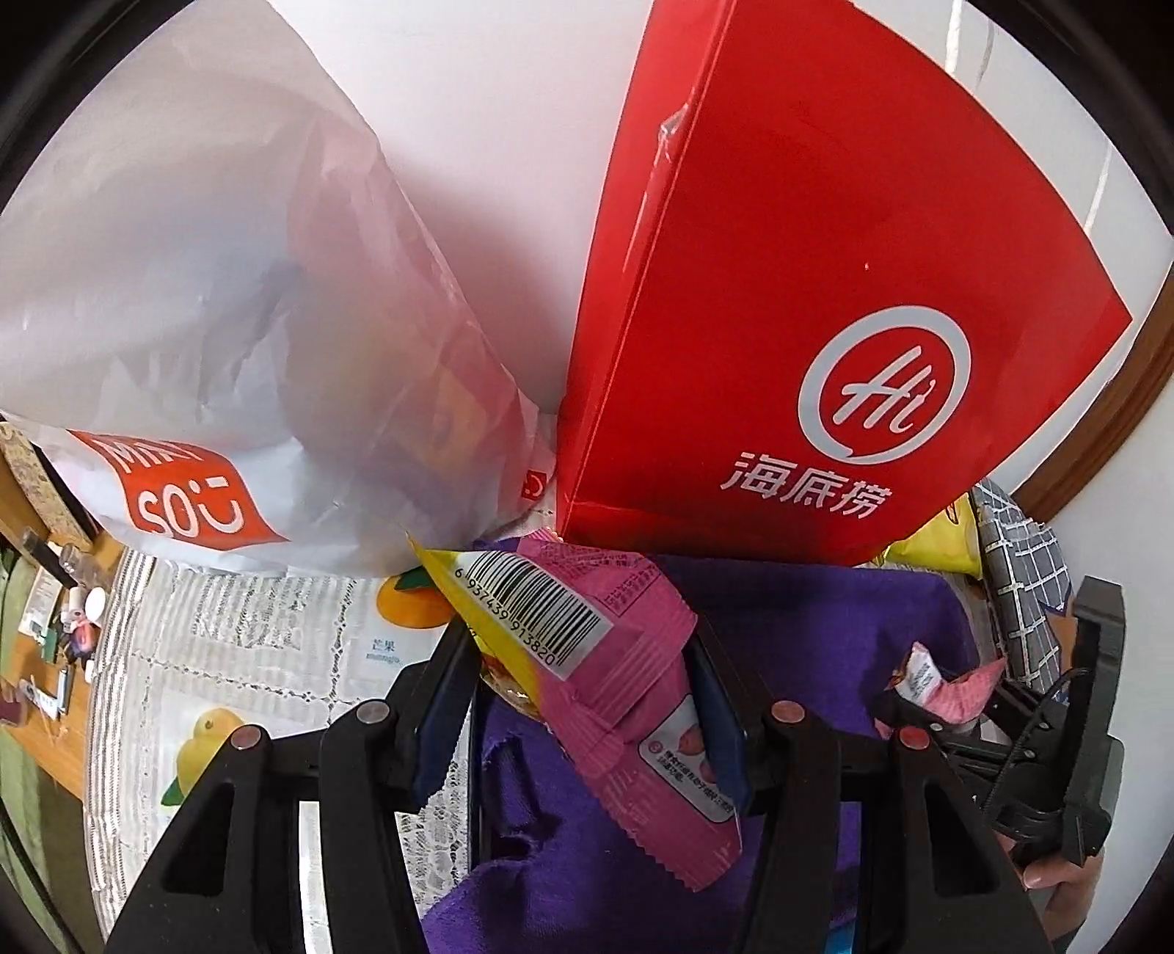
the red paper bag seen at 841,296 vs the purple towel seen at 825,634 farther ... The purple towel
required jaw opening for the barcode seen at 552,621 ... 15 millimeters
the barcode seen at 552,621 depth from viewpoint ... 95 millimeters
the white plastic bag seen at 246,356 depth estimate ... 79 millimeters
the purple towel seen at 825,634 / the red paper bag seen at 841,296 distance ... 211 millimeters
